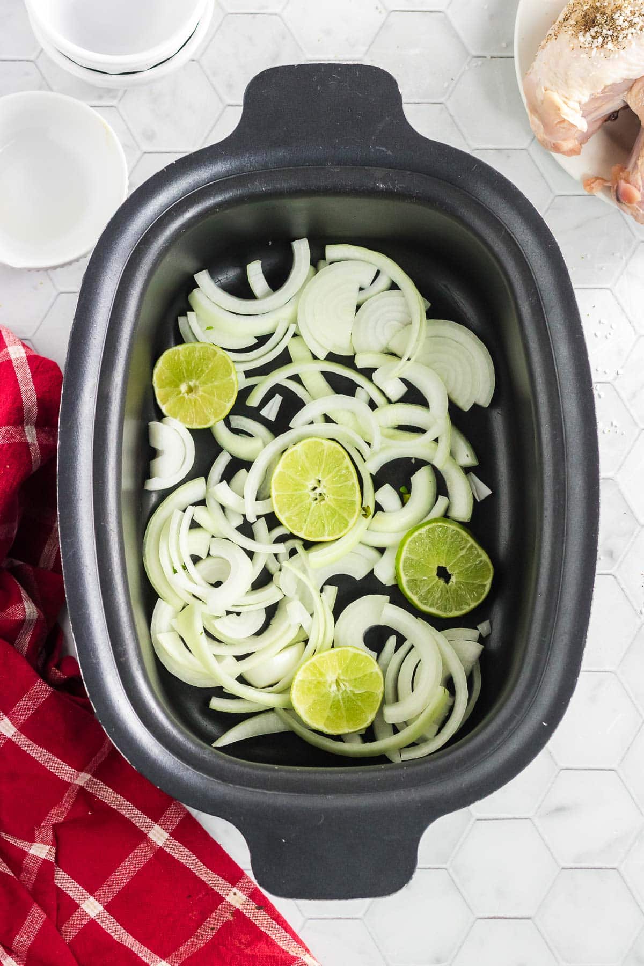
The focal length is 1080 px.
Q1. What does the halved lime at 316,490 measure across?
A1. 4.3 cm

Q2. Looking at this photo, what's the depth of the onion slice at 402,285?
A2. 54.8 cm

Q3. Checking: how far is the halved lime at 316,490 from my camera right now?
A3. 53.3 cm

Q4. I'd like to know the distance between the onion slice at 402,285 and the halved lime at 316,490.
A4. 11.3 cm

